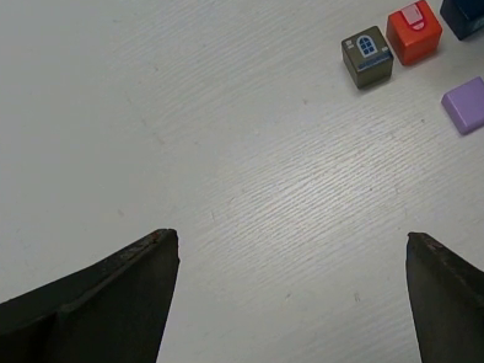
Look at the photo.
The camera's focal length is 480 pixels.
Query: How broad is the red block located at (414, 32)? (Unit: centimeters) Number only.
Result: 3.5
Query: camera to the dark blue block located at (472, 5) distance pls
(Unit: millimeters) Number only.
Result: 343
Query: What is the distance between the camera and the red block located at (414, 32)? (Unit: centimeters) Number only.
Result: 34.4
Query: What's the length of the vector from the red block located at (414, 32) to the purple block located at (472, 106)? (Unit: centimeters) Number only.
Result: 6.7
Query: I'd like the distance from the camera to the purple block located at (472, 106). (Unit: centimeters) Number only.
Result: 34.4
